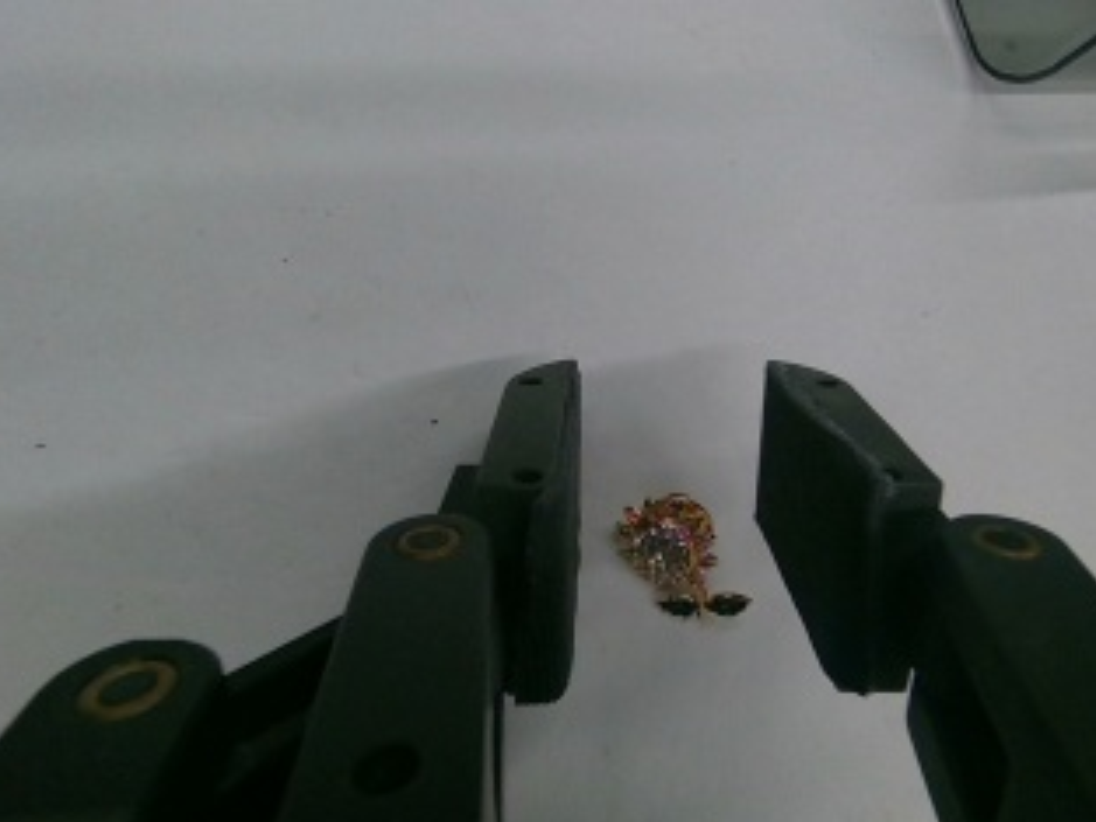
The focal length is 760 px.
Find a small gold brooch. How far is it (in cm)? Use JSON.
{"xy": [674, 554], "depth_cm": 11.1}
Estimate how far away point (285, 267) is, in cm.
10.4
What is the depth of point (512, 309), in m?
0.12
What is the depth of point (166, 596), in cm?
9.2
